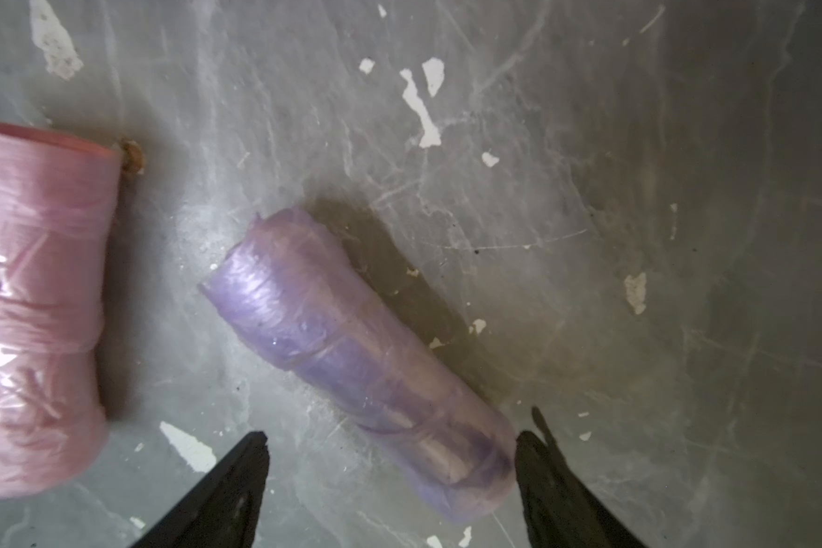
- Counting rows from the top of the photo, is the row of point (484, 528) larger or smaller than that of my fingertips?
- larger
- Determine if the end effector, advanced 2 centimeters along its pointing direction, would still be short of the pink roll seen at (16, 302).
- no
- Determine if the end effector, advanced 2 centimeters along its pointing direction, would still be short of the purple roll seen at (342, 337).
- no
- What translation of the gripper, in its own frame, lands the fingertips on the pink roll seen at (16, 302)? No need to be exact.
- left 10 centimeters / up 4 centimeters / forward 1 centimeter
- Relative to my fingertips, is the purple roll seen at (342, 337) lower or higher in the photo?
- higher
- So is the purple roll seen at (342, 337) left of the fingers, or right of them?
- left
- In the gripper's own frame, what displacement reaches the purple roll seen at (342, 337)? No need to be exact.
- left 1 centimeter / up 3 centimeters / forward 1 centimeter
